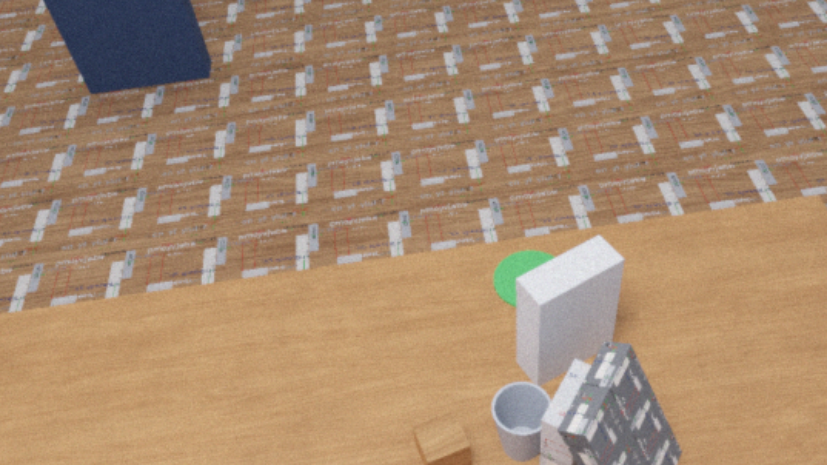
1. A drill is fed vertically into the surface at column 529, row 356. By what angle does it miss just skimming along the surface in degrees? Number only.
0
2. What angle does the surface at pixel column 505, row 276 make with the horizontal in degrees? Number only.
0
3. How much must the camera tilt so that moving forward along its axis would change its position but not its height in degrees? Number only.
47
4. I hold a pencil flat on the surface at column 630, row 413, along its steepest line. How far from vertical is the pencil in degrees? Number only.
26
